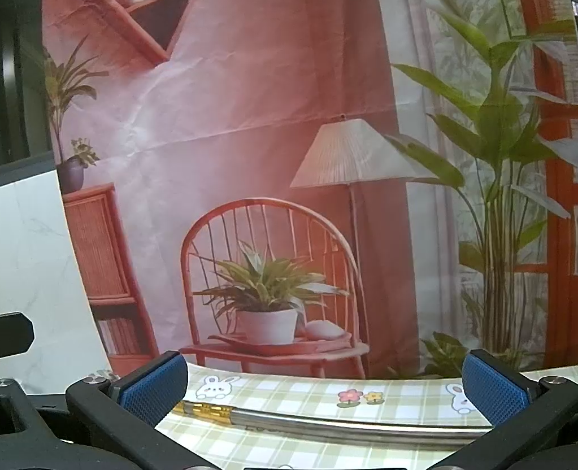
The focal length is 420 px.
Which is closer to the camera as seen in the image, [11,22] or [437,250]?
[437,250]

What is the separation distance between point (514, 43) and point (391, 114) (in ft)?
1.014

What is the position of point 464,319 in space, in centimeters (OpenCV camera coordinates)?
(40.1, 19.3, 90.0)

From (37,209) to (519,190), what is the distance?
5.311 feet

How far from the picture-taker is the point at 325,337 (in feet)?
3.302

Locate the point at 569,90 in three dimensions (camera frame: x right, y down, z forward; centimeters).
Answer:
(58.1, -31.8, 71.2)

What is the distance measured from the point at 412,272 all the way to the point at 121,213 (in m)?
0.754

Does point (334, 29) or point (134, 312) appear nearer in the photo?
point (334, 29)

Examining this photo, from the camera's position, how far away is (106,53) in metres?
0.968

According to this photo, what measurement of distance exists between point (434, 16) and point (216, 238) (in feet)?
2.313

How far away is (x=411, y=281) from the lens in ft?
3.001

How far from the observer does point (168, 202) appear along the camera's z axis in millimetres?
1022

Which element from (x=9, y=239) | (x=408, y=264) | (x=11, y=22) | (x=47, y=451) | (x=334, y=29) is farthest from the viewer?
(x=11, y=22)

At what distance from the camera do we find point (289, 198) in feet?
3.086

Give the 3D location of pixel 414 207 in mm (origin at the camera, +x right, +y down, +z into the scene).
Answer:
(266, -60, 871)

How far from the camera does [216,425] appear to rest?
2.299 feet

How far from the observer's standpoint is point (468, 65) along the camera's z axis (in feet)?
2.496

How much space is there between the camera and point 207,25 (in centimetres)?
88.0

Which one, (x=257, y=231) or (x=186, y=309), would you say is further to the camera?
(x=186, y=309)

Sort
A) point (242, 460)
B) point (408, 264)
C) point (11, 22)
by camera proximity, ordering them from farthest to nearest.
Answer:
point (11, 22) → point (408, 264) → point (242, 460)

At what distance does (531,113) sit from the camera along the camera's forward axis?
2.462ft

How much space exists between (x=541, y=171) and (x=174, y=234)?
0.873 metres

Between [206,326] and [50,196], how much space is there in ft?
2.947
